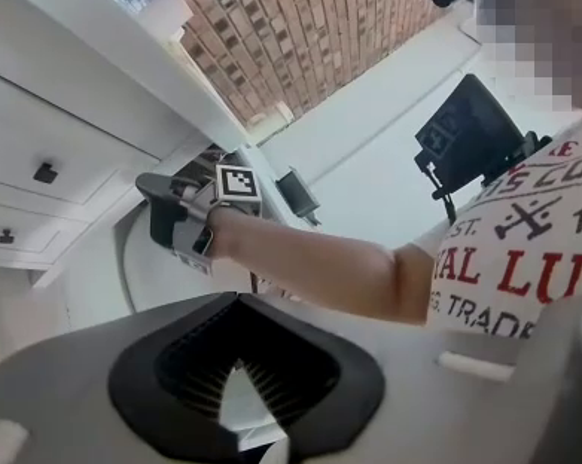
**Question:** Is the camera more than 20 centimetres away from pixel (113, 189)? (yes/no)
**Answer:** Yes.

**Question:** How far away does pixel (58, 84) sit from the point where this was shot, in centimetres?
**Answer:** It's roughly 12.3 centimetres from the lens.

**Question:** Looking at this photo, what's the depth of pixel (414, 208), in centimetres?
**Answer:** 123.2 centimetres from the camera.

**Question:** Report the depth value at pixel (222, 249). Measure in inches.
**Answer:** I'd say 11.5 inches.

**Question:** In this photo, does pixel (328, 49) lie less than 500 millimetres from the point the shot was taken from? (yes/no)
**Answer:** No.

